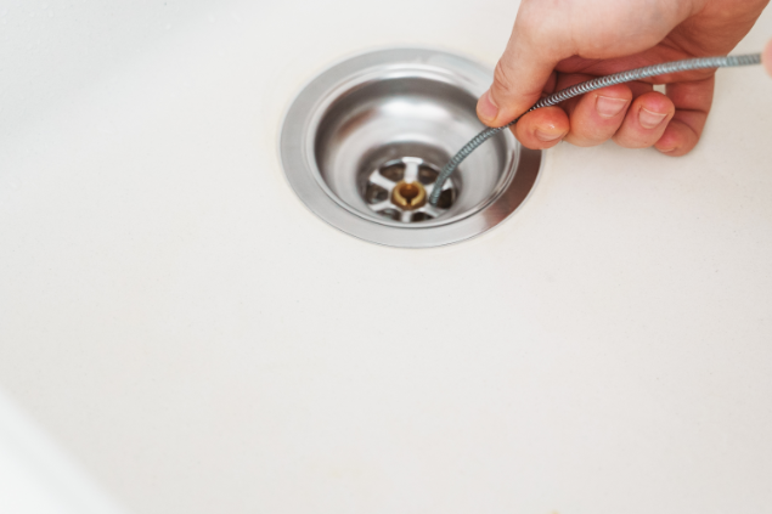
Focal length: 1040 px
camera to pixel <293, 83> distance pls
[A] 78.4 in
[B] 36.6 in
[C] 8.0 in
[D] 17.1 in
[D] 17.1 in

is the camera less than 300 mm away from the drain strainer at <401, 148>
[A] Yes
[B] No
[B] No

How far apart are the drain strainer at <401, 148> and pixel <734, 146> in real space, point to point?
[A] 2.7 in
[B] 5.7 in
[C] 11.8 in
[B] 5.7 in

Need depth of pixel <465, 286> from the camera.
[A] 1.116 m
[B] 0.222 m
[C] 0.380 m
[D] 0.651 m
[C] 0.380 m

